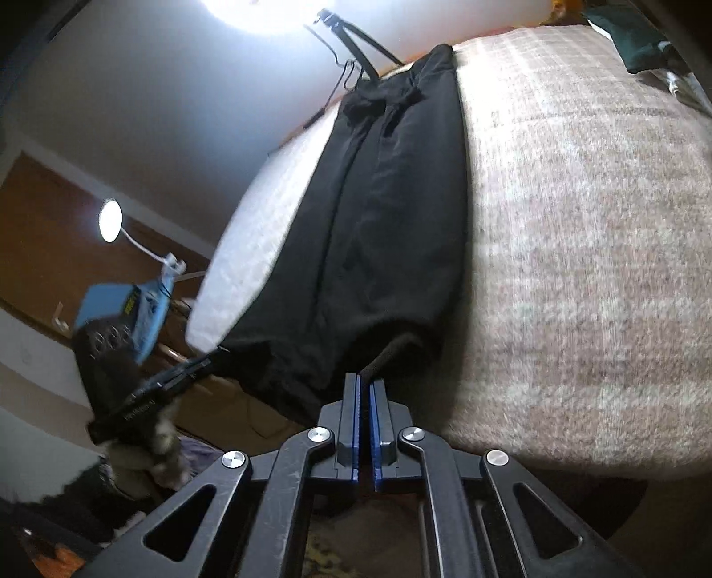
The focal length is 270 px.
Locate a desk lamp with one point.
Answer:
[111, 220]

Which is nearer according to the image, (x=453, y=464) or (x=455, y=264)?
(x=453, y=464)

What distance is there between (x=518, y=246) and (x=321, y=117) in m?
0.608

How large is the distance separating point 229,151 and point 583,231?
1093 millimetres

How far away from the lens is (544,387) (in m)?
0.105

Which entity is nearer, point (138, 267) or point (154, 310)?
point (154, 310)

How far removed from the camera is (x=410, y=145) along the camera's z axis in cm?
20.4

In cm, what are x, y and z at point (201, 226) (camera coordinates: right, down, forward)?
(-100.6, -52.7, 149.4)

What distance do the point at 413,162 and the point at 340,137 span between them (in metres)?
0.199

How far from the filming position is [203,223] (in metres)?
1.437

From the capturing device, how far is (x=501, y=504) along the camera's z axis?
4.5cm

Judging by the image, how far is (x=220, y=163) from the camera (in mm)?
902

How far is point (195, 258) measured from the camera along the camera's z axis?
1.654 m

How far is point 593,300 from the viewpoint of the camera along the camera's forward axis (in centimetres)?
9.9

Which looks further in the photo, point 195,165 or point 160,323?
point 195,165

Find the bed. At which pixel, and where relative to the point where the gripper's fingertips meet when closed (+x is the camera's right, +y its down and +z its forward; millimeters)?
[579, 222], offset (127, -86, -14)

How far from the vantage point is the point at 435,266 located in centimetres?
14.7

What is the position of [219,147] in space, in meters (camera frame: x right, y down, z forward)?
(-0.531, -0.611, 0.810)

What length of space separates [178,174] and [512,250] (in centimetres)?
144.3

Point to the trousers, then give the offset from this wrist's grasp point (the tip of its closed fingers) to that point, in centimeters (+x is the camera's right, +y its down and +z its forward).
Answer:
(383,214), offset (1.5, -10.0, 4.7)
